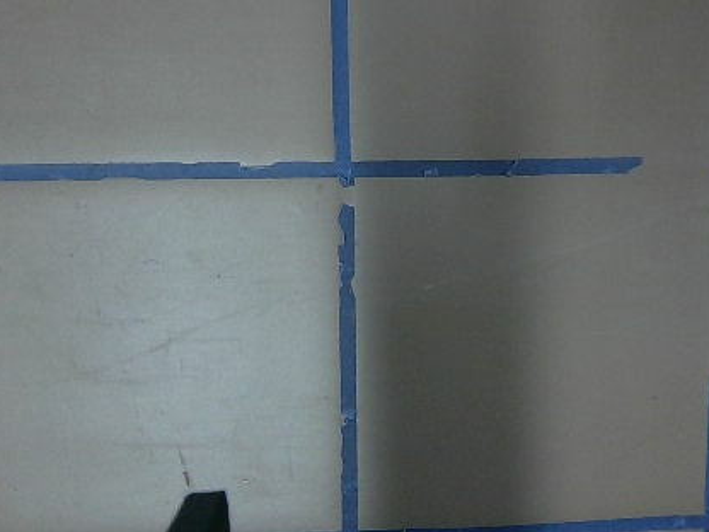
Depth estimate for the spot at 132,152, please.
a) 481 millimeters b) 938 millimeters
a)
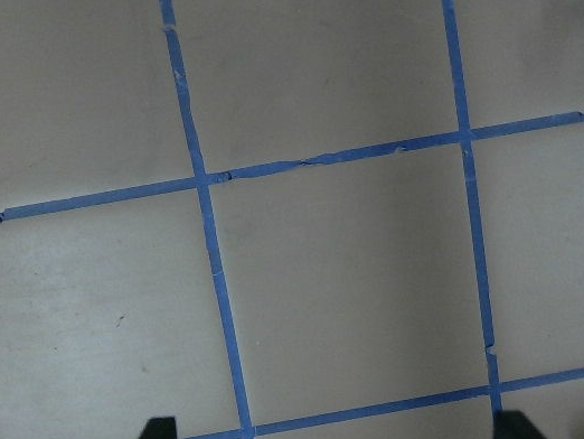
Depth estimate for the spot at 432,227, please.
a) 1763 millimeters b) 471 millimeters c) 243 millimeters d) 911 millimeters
b)
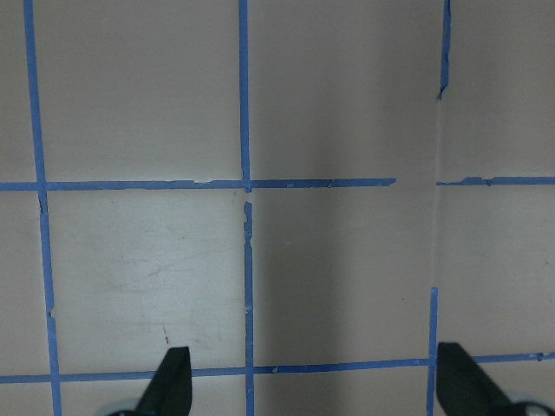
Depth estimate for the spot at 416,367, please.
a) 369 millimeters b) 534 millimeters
b)
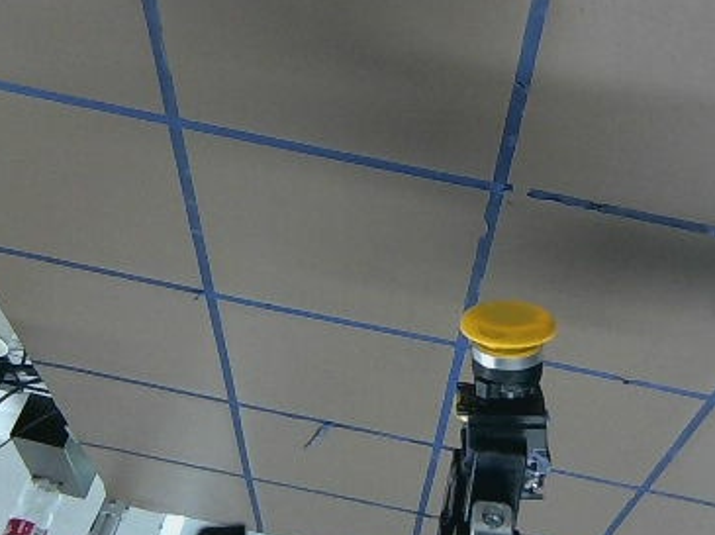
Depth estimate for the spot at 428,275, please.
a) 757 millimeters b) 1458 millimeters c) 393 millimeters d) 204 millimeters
a)
